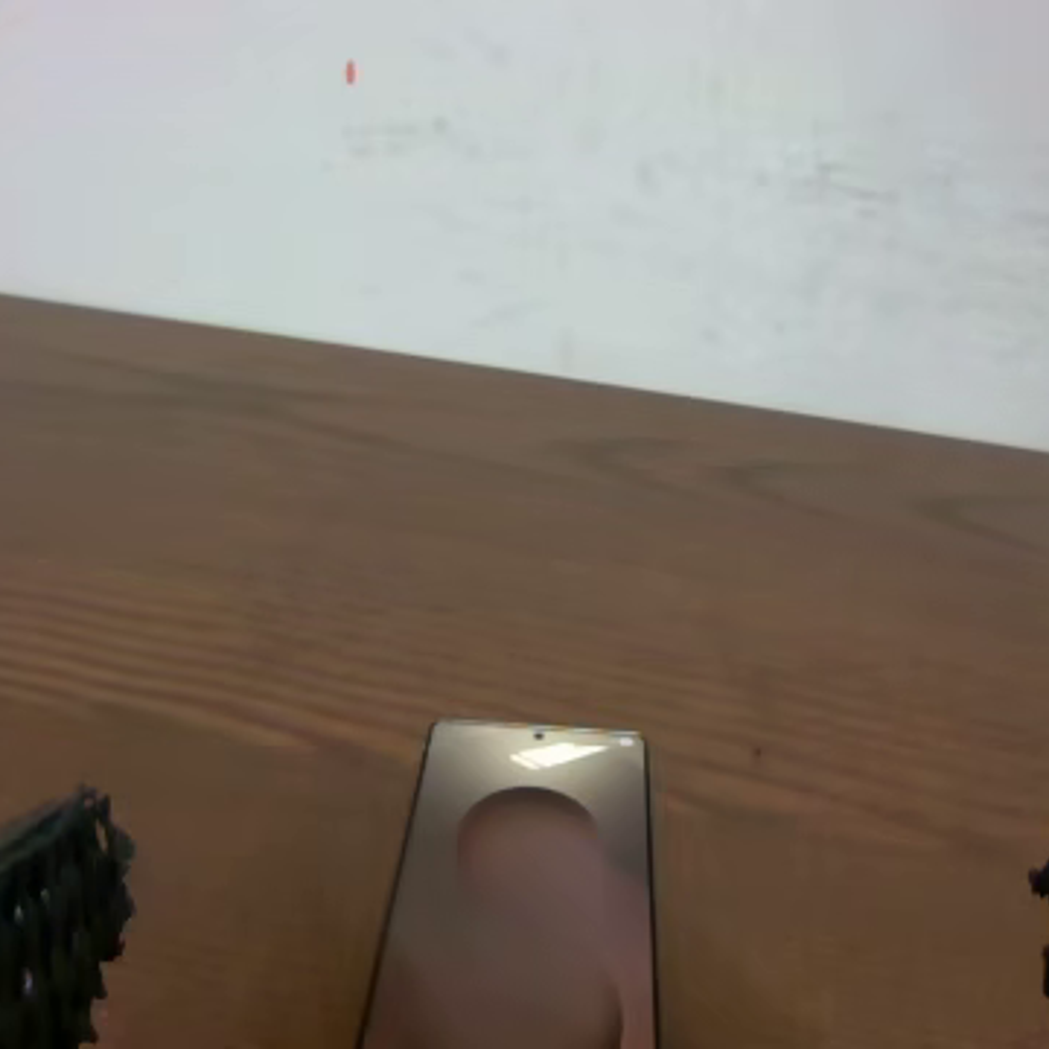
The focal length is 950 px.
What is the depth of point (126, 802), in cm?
29.3
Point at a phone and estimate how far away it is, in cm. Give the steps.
Position in the image: (517, 948)
Edges: (394, 884), (651, 884)
Size in pixels = 651 - 394 = 257 px
True size ~ 7.6 cm
Depth = focal length * true size / size in pixels = 950 * 7.6 / 257 = 28.1 cm
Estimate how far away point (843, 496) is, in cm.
52.8
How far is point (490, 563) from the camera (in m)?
0.429
